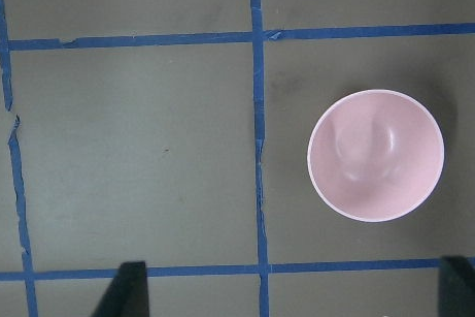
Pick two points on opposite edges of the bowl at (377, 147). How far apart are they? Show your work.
Real span ≈ 11.8 cm
Edge pixels: (375, 89), (375, 221)
Span in pixels = 221 − 89 = 132 px
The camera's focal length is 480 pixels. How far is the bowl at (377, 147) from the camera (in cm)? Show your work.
Distance from the camera = focal length × real span / span in pixels = 480 × 11.8 / 132 = 42.9 cm
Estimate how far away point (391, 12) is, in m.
0.451
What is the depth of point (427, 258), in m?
0.491
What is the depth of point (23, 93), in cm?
46.3
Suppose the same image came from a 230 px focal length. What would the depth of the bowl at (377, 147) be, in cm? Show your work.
Distance from the camera = focal length × real span / span in pixels = 230 × 11.8 / 132 = 20.6 cm
